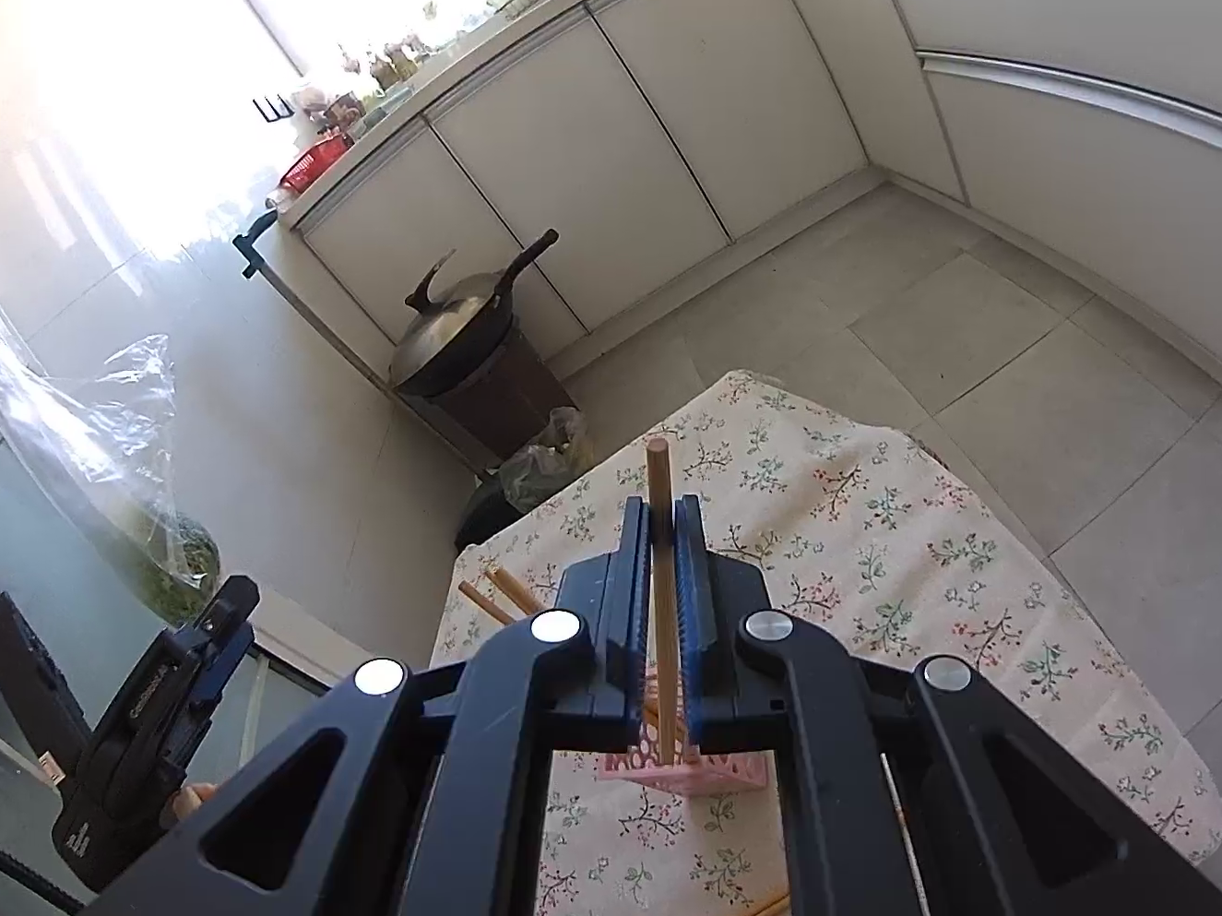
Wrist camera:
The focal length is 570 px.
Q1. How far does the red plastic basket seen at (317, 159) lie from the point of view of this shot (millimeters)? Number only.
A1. 1080

